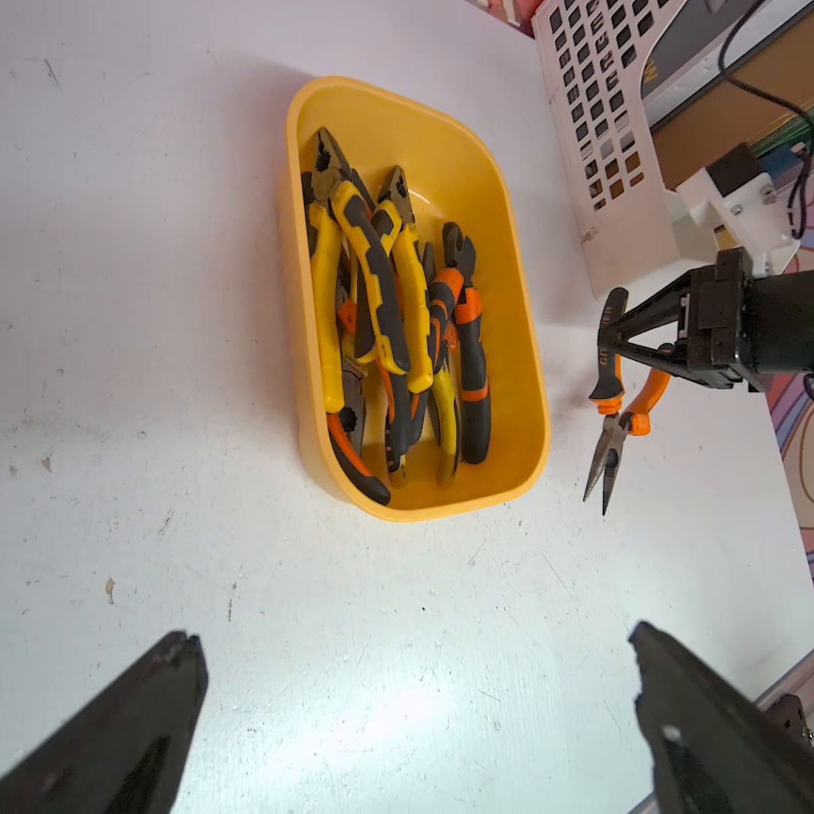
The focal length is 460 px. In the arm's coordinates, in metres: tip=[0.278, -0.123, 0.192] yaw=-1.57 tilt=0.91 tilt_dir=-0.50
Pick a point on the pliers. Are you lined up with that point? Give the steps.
Pliers: pixel (625, 425)
Going straight down, the gripper lands at: (235, 591)
Gap right in the image ≈ 0.290 m
Gap up in the image ≈ 0.112 m
Image right, in the arm's axes = (cos(yaw), sin(yaw)) = (cos(-1.57), sin(-1.57)) = (0.001, -1.000)
Image up, in the arm's axes = (-sin(yaw), cos(yaw)) = (1.000, 0.001)
Move = gap right × image right + gap up × image up = 0.290 × (0.001, -1.000) + 0.112 × (1.000, 0.001) = (0.112, -0.290) m
New position = tip + move = (0.278, -0.123) + (0.112, -0.290) = (0.390, -0.413) m
Distance to move = √(0.112² + (-0.290)²) = 0.311 m
Lined up (within 0.02 m)? 0.311 ≥ 0.02, so no
